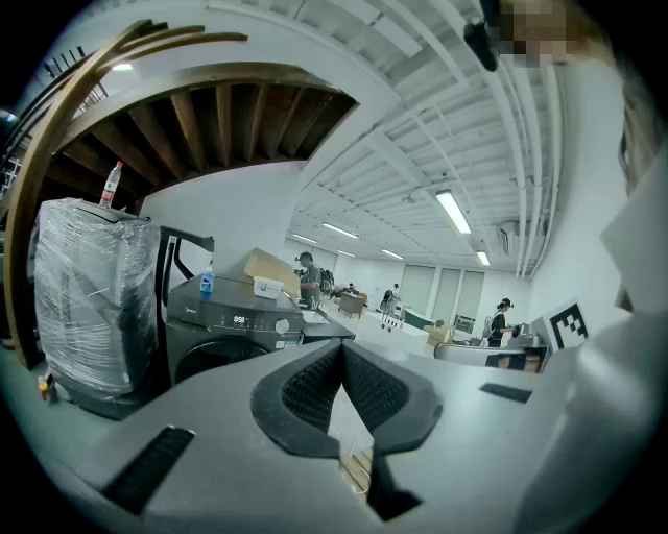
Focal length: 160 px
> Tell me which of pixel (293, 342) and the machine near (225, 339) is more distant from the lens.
pixel (293, 342)
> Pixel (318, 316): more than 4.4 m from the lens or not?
no
